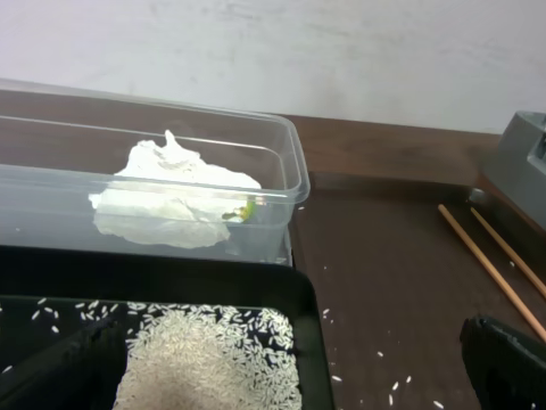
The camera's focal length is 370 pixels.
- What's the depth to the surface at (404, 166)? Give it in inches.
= 21.0
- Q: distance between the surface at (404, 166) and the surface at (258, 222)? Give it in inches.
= 13.7
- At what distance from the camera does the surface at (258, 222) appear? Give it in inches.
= 10.2
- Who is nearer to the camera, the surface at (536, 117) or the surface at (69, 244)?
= surface at (69, 244)
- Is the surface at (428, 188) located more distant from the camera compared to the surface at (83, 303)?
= Yes.
